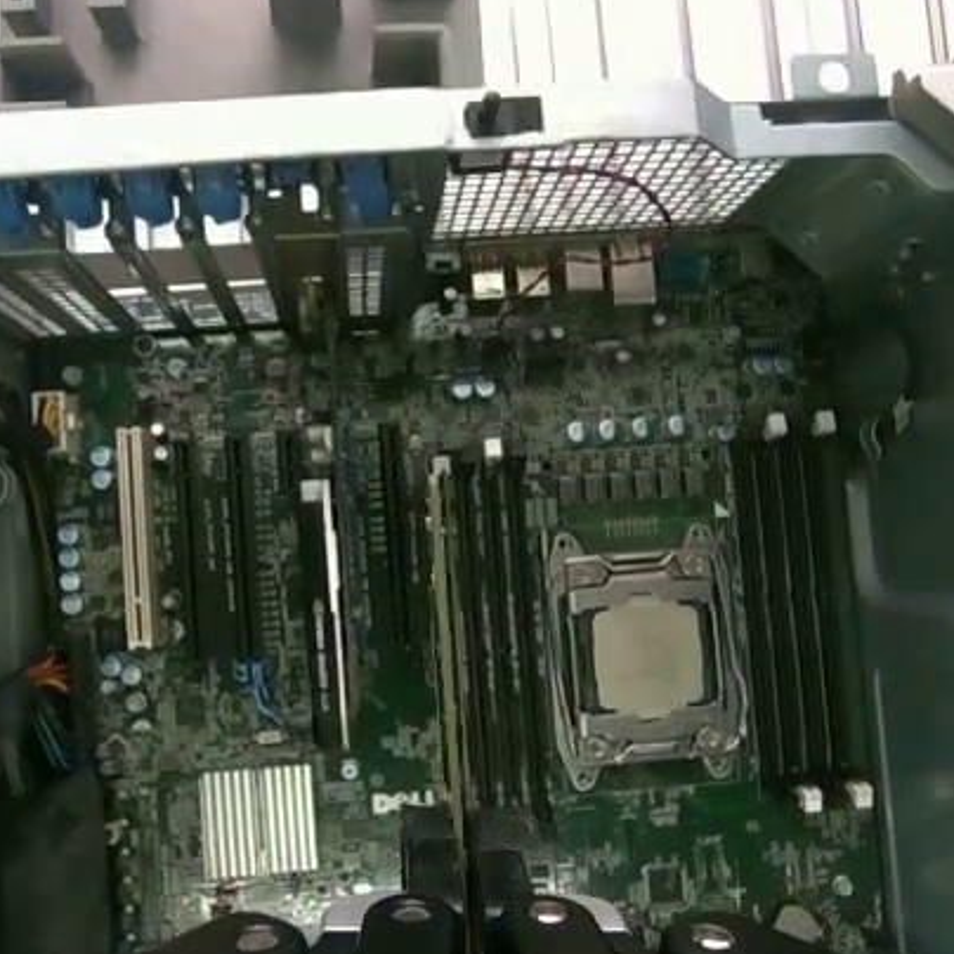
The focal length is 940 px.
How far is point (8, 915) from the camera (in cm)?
25.7
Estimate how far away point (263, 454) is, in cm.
38.0
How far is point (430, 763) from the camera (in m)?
0.375
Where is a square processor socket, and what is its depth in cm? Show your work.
Pixel: (645, 678)
Opposite edges: (638, 553), (652, 760)
Size in the image = sqrt((652 - 638)^2 + (760 - 553)^2) = 207 px
Real size ≈ 8.3 cm
Depth = focal length * real size / size in the image = 940 * 8.3 / 207 = 37.7 cm
